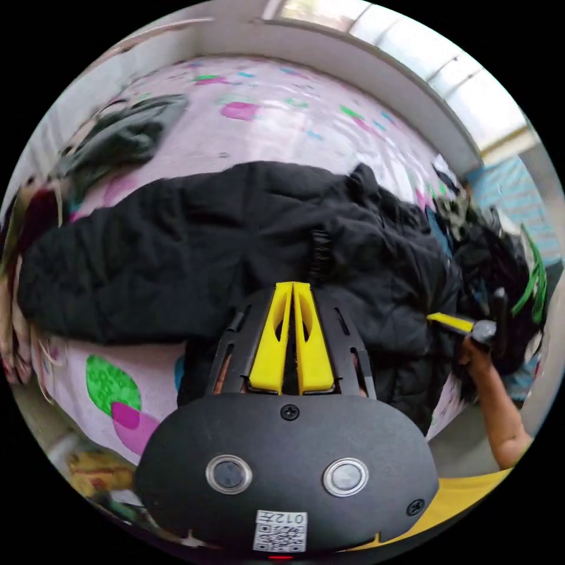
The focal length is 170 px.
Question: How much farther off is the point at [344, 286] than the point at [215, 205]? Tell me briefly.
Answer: 3.7 centimetres farther.

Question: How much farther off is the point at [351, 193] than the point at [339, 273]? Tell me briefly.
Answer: 6.0 centimetres farther.

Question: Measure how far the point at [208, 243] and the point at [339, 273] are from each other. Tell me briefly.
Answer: Straight line: 20.8 centimetres.

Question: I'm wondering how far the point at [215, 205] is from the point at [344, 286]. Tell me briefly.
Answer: Looks like 24.3 centimetres.

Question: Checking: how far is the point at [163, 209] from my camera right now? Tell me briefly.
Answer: 19.9 centimetres.

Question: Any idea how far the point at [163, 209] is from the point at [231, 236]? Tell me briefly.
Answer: ~12.3 centimetres

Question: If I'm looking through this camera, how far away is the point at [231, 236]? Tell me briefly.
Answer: About 23.1 centimetres.

